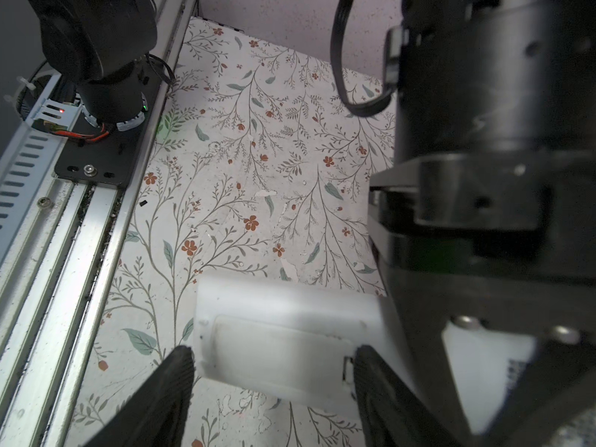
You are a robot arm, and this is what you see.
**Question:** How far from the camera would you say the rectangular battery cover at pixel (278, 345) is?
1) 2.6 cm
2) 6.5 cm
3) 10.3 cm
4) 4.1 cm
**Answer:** 3

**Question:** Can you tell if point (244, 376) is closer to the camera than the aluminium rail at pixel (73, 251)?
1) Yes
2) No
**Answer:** 1

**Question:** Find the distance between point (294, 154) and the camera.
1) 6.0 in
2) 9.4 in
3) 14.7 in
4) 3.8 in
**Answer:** 3

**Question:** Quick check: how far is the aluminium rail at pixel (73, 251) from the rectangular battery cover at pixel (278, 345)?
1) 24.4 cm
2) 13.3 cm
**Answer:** 1

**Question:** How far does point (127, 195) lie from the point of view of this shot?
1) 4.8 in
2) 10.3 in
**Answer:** 2

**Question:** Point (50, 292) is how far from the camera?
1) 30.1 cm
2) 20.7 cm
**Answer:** 2

